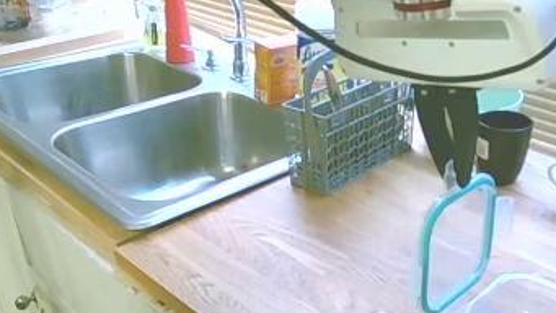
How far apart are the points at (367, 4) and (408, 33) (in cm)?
4.3
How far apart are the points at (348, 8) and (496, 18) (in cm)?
13.6
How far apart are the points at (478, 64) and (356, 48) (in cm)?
11.9
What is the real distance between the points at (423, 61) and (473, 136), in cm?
8.2
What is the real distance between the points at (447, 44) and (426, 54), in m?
0.023
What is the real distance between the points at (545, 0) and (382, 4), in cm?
13.4
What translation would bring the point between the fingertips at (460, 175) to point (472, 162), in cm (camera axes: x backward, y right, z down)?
1.1, 0.9, -1.1
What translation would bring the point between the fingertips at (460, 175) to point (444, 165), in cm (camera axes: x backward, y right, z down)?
0.9, -1.6, -0.8
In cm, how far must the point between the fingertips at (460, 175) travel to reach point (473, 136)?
4.2
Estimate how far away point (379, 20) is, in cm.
52.9
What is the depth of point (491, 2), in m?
0.450
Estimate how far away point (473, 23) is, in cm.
47.7
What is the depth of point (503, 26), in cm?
46.4
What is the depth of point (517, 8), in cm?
44.1
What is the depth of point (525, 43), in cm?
45.6
